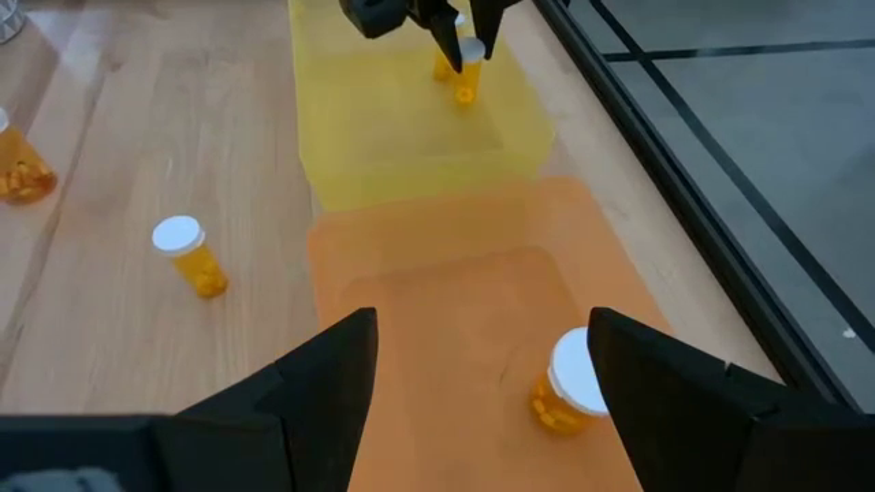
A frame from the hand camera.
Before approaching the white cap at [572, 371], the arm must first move 5.6 centimeters to the right and 8.0 centimeters down.
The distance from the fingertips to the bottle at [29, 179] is 39.5 centimeters.
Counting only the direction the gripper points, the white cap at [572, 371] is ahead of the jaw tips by 9.1 centimeters.
